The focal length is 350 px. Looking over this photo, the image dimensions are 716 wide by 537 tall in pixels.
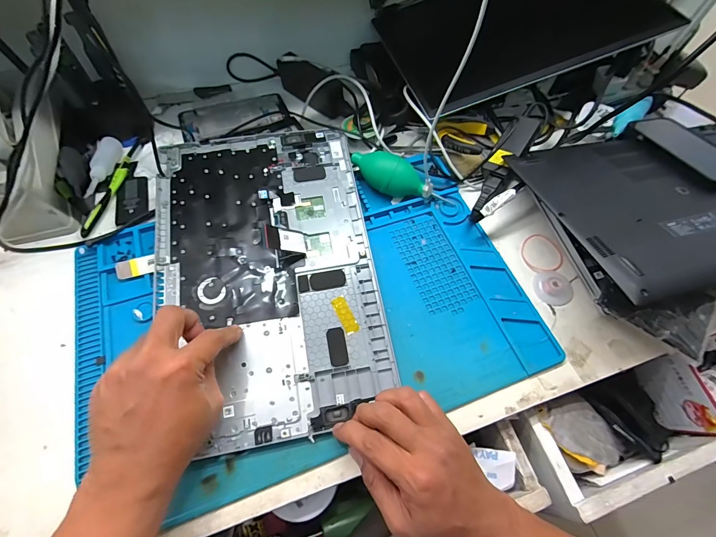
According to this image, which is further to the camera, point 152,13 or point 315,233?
point 152,13

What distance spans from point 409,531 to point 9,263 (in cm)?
51.6

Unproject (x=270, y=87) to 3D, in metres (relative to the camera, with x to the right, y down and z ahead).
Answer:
(-0.144, -0.298, 0.580)

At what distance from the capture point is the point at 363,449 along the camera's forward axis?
29.0cm

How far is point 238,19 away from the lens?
52.1cm

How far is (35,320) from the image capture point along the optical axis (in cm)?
37.8

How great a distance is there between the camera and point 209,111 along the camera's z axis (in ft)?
1.767

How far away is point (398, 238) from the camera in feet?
1.474

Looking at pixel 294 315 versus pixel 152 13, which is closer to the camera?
pixel 294 315

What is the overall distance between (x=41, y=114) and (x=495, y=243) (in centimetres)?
59.0

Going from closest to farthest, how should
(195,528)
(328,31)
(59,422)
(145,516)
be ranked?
(145,516) < (195,528) < (59,422) < (328,31)

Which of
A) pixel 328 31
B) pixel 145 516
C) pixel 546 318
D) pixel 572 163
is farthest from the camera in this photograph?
pixel 328 31

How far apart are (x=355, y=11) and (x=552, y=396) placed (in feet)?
2.000

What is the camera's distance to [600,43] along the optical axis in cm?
51.0

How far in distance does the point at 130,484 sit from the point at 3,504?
17.2cm

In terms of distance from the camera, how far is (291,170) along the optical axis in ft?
1.467

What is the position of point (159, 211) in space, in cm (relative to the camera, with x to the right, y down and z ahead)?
(-23.5, -6.8, 41.6)

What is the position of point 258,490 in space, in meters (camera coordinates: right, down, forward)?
(-0.090, 0.200, 0.316)

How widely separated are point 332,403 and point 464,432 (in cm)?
13.4

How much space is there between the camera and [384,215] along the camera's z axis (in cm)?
46.2

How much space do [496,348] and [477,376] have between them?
0.039m

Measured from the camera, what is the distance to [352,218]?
425mm

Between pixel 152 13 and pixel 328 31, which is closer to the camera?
pixel 152 13
